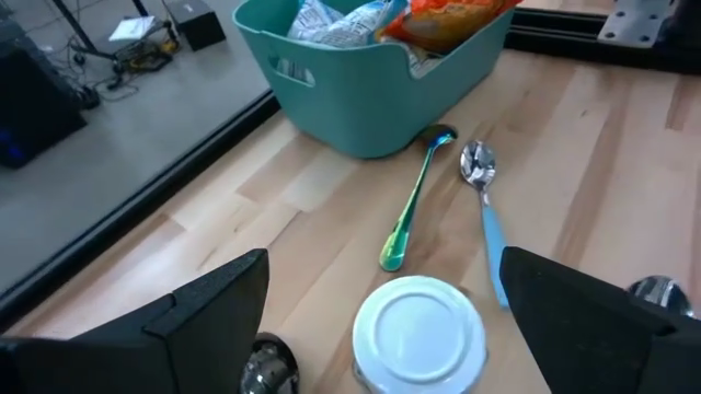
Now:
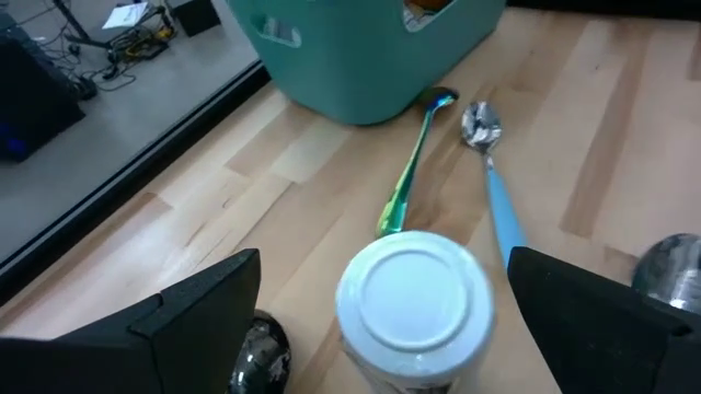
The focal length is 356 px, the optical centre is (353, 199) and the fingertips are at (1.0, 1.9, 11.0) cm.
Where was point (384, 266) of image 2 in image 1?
[394, 306]
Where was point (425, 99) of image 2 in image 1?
[426, 135]
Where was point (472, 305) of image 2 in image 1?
[469, 343]
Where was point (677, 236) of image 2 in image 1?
[653, 277]
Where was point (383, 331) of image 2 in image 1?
[395, 364]
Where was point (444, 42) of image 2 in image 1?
[445, 84]
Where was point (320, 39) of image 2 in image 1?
[332, 83]
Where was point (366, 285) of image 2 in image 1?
[378, 322]
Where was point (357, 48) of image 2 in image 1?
[366, 92]
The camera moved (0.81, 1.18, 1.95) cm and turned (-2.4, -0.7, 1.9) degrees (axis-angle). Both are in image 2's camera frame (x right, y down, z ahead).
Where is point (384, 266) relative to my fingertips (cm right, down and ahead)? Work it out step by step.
Match in image 1: (394, 306)
Lens distortion: small
Without the rotation = (394, 306) rotated by (2.4, 0.7, -1.9) degrees = (401, 289)
Parallax in y = 289 - 266 = 23 px
Pixels from centre = 289 - 199 = 90 px
Depth = (focal length * move down - pixels from centre * move ahead) / parallax = (356 * 1.18 - 90 * 1.95) / 23 = (420.08 - 175.5) / 23 = 244.58 / 23 = 10.6 cm
Right of the camera = (x - centre x) * depth / focal length = (384 - 353) * 10.6 / 356 = 0.9 cm
Down from the camera = (y - centre y) * depth / focal length = (266 - 199) * 10.6 / 356 = 2.0 cm
Offset = (right, down, depth) - fingertips = (0.9, 2.0, 10.6) - (1.0, 1.9, 11.0) = (-0.1, 0.1, -0.4) cm
Would the fingertips close on that exact spot? yes
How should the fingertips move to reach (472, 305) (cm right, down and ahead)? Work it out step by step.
Match in image 1: (469, 343)
Lens distortion: small
Without the rotation = (469, 343) rotated by (2.4, 0.7, -1.9) degrees = (476, 323)
Parallax in y = 323 - 305 = 18 px
Pixels from centre = 323 - 199 = 124 px
Depth = (focal length * move down - pixels from centre * move ahead) / parallax = (356 * 1.18 - 124 * 1.95) / 18 = (420.08 - 241.8) / 18 = 178.28 / 18 = 9.9 cm
Right of the camera = (x - centre x) * depth / focal length = (472 - 353) * 9.9 / 356 = 3.3 cm
Down from the camera = (y - centre y) * depth / focal length = (305 - 199) * 9.9 / 356 = 2.9 cm
Offset = (right, down, depth) - fingertips = (3.3, 2.9, 9.9) - (1.0, 1.9, 11.0) = (2.3, 1.0, -1.1) cm
Would the fingertips close on that exact spot? maybe
